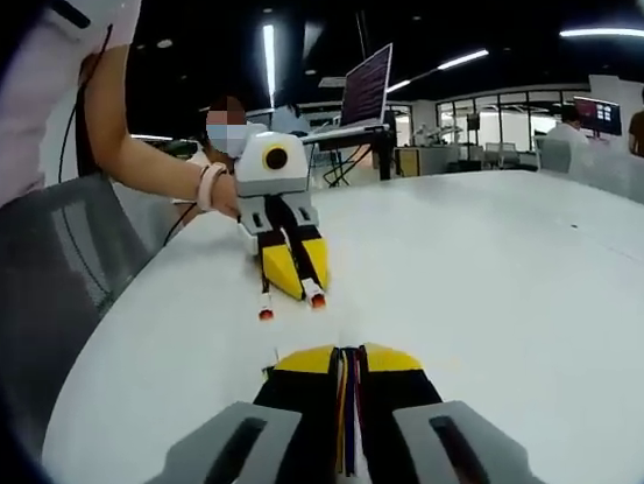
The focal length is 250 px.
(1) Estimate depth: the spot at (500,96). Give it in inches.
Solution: about 157.3 inches
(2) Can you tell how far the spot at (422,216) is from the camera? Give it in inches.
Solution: about 13.3 inches
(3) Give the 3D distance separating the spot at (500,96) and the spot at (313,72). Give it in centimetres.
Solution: about 443.6 centimetres
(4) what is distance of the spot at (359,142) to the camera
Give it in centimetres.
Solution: about 61.5 centimetres
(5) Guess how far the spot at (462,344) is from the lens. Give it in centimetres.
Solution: about 11.5 centimetres
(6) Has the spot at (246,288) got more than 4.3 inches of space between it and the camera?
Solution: yep
